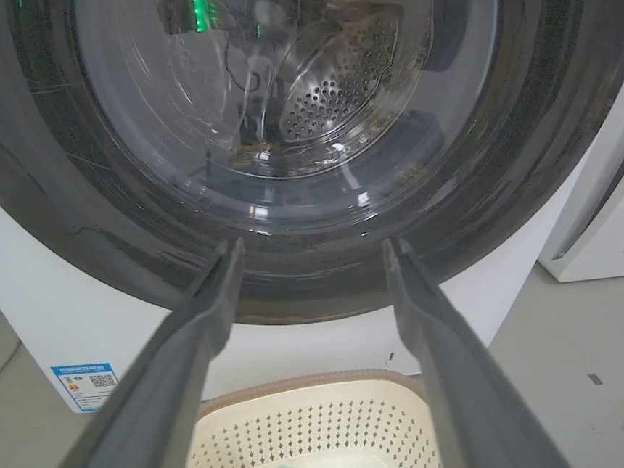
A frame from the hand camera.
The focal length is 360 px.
Taking depth into account, the surface at (477, 6) and the door at pixel (296, 120) are 6.8in apart.
Going straight from the surface at (601, 454) to the surface at (218, 70) covers 27.6in.
Between the surface at (601, 454) and the door at pixel (296, 120), the object deeper in the scene is the surface at (601, 454).
The estimated distance from the surface at (147, 4) to the surface at (51, 449) is 22.4in.
From the viewpoint of this photo, the surface at (218, 70) is 11.5in away.
Looking through the camera, the surface at (51, 449) is about 18.9in away.
In terms of distance to the camera, between the surface at (264, 321) and the surface at (477, 6) the larger belongs to the surface at (264, 321).
The direct distance between the surface at (264, 321) and the surface at (577, 59) works out to 13.6in.
